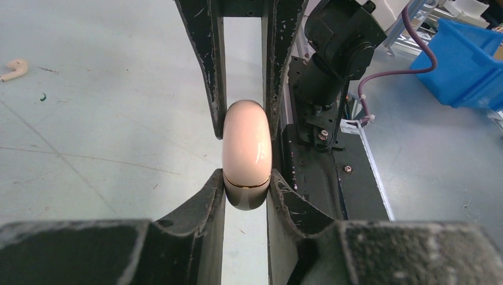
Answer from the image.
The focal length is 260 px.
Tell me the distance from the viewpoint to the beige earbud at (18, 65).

11.2 inches

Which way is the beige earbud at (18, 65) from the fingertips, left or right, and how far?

Left by 10.3 inches

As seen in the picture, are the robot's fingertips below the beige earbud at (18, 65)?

Yes

